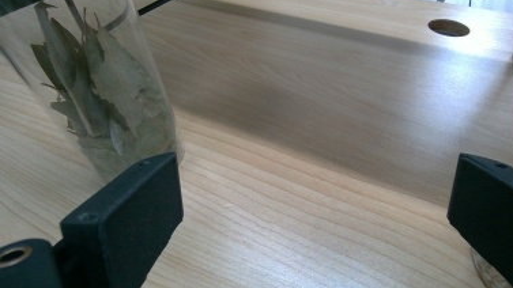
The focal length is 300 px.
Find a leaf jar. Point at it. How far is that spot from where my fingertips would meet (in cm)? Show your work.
Where the fingertips would meet: pixel (311, 164), depth ≈ 11.2 cm
Leaf jar: pixel (75, 49), depth ≈ 13.9 cm
Forward = object depth - fingertip depth = 13.9 - 11.2 = 2.7 cm
Right of the fingertips ≈ -11.0 cm
Down from the fingertips ≈ -5.3 cm
Straight-line distance = sqrt(forward^2 + right^2 + down^2) = sqrt(2.7^2 + (-11.0)^2 + (-5.3)^2) = 12.5 cm
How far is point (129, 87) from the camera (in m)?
0.16
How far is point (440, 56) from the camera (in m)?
0.32
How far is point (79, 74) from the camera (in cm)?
14.7
